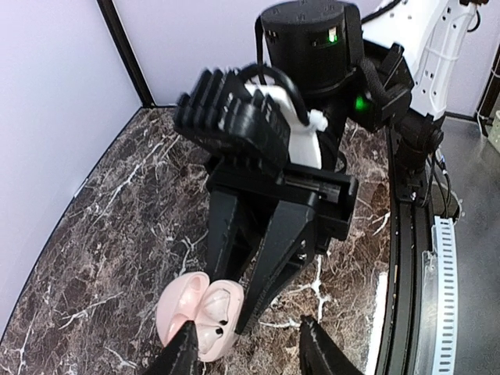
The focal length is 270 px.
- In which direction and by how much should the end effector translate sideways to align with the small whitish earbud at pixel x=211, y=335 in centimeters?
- Left by 1.9 cm.
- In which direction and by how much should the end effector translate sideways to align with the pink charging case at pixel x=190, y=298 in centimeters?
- Left by 3.1 cm.
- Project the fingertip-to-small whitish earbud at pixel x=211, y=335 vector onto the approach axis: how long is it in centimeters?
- 2.0 cm.
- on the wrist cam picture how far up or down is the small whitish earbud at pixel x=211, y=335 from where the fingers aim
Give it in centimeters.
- Down by 3.3 cm.
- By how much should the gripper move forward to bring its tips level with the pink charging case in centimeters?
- 3.3 cm.
